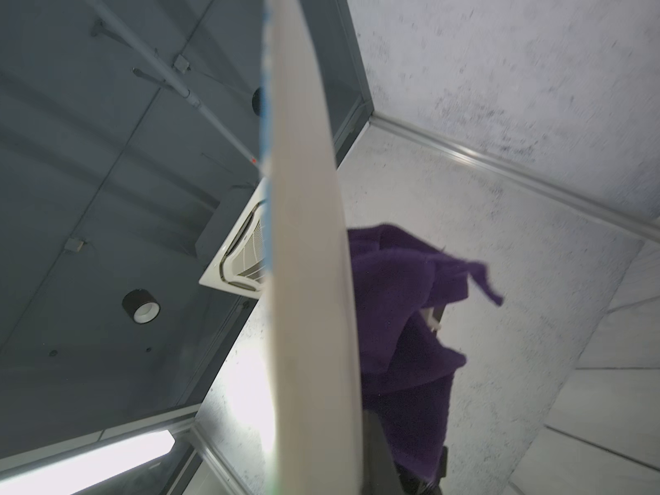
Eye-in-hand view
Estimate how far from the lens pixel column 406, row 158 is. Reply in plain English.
The camera is separated from pixel column 406, row 158 by 734 mm.
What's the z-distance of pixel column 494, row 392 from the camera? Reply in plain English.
Measured from the camera, pixel column 494, row 392 is 561 mm away.
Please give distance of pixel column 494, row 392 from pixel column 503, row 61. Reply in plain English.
The Euclidean distance from pixel column 494, row 392 to pixel column 503, row 61 measures 577 mm.
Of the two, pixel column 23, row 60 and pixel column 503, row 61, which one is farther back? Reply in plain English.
Of pixel column 23, row 60 and pixel column 503, row 61, the one farther from the camera is pixel column 23, row 60.
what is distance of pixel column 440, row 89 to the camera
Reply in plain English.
The range from the camera to pixel column 440, row 89 is 586 mm.
